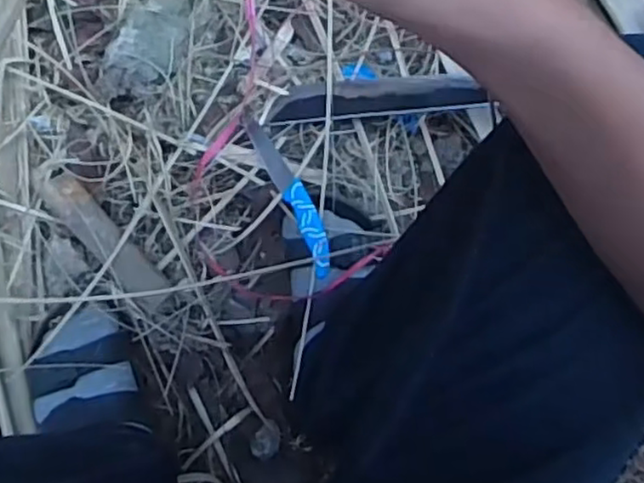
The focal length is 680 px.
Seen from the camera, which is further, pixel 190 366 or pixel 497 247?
pixel 190 366

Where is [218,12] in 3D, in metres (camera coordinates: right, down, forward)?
(-0.107, -0.237, 0.700)

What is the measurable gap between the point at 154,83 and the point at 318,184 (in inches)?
7.77

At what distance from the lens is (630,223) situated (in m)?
0.284

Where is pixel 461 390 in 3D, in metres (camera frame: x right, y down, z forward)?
(0.083, 0.089, 0.405)

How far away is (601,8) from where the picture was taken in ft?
1.889

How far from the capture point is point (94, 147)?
0.657 m

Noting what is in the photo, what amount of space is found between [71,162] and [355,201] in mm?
281

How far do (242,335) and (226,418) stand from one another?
8.6 cm

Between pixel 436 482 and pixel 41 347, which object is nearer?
pixel 436 482

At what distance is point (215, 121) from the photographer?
0.682m

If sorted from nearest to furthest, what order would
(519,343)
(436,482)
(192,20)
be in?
(519,343)
(436,482)
(192,20)

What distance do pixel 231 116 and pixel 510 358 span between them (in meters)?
0.419

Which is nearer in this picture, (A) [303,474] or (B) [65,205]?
(B) [65,205]

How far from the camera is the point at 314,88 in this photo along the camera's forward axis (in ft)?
2.244

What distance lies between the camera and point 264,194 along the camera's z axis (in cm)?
68.2

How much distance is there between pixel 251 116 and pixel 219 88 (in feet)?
0.137

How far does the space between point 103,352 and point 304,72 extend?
0.342 meters

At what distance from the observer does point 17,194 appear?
25.97 inches

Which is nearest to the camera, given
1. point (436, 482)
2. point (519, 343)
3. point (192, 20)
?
point (519, 343)

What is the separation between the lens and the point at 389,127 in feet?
2.287

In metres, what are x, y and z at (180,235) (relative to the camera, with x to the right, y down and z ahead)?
(-0.140, -0.006, 0.672)

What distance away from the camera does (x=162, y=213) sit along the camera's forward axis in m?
0.666
